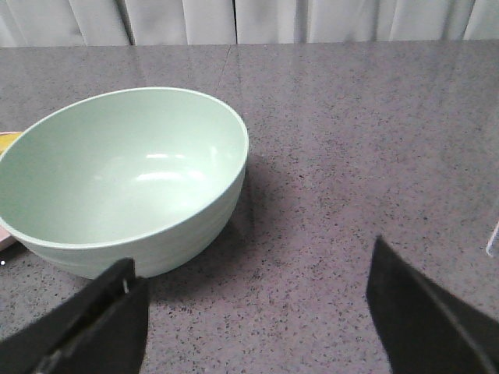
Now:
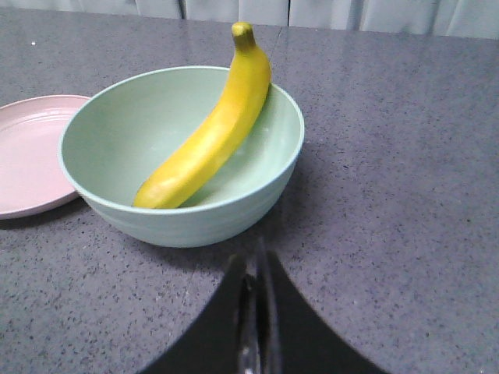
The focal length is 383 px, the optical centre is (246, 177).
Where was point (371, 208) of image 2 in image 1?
[329, 216]
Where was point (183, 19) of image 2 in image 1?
[132, 46]
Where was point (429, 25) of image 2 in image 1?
[373, 31]
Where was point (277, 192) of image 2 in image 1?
[227, 207]
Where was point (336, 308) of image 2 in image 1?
[300, 326]
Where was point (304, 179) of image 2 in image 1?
[261, 194]
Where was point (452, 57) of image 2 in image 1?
[397, 60]
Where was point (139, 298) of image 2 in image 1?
hidden
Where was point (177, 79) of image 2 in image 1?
[118, 105]
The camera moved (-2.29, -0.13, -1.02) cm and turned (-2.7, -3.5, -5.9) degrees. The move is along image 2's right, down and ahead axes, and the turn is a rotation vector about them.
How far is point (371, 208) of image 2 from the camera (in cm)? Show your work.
Same point in image 1: (329, 216)
Lens distortion: small
Corrected for the turn = (329, 216) rotated by (2.7, 3.5, 5.9) degrees = (350, 208)
Shift in x = 350 - 371 = -21 px
Pixels from centre = 350 - 246 = 104 px
Depth = (focal length * move right - pixels from centre * move ahead) / shift = (383 * (-2.29) - 104 * (-1.02)) / (-21) = (-877.07 - (-106.08)) / (-21) = -770.99 / (-21) = 36.7 cm
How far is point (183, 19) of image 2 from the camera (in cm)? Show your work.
Same point in image 1: (132, 46)
Lens distortion: small
Corrected for the turn = (132, 46) rotated by (2.7, 3.5, 5.9) degrees = (170, 18)
Shift in x = 170 - 183 = -13 px
Pixels from centre = 170 - 246 = -76 px
Depth = (focal length * move right - pixels from centre * move ahead) / shift = (383 * (-2.29) - (-76) * (-1.02)) / (-13) = (-877.07 - 77.52) / (-13) = -954.59 / (-13) = 73.4 cm
